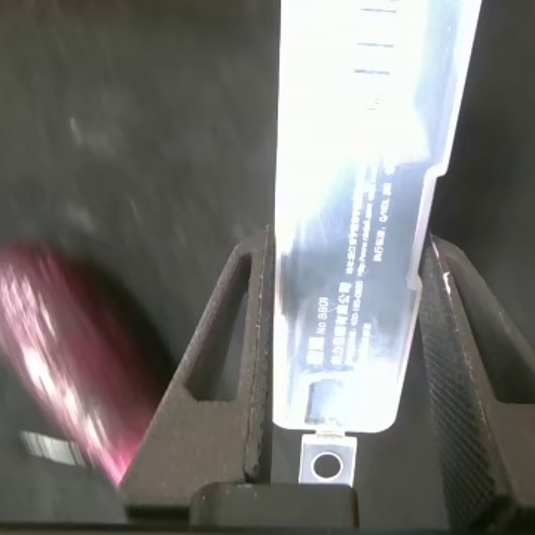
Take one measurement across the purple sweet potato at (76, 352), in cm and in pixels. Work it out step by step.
Physical size ≈ 4.4 cm
Edge pixels: (29, 388), (119, 320)
Apparent size = √((119 - 29)² + (388 - 320)²) = 113 px
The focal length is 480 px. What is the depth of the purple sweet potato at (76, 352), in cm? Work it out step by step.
Depth = focal length · physical size / apparent size = 480 · 4.4 / 113 = 18.7 cm
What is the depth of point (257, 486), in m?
0.06
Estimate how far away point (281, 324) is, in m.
0.12
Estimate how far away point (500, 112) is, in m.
0.16
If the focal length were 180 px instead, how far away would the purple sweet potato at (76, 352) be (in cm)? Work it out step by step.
Depth = focal length · physical size / apparent size = 180 · 4.4 / 113 = 7.0 cm
